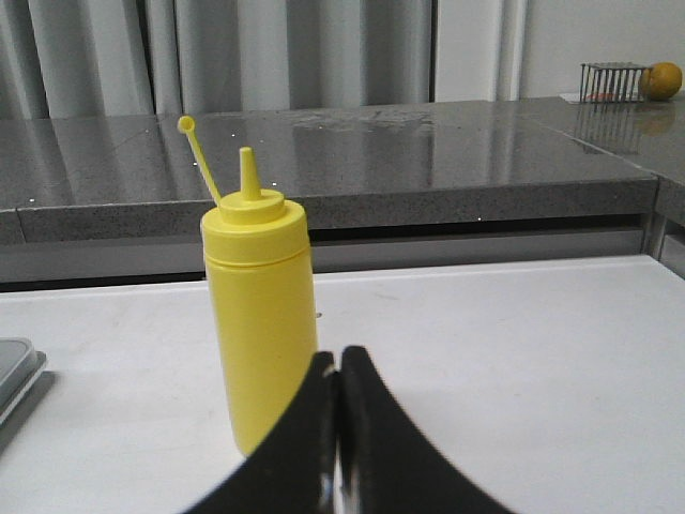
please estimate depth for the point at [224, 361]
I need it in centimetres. 32.8 cm from the camera.
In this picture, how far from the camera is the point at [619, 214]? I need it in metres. 0.604 m or so.
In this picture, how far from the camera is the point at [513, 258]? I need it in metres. Estimated at 0.614 m.
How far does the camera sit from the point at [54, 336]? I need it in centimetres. Estimated at 50.8 cm.
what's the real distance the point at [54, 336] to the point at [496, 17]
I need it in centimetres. I'd say 101.7 cm.
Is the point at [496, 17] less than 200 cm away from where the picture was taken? Yes
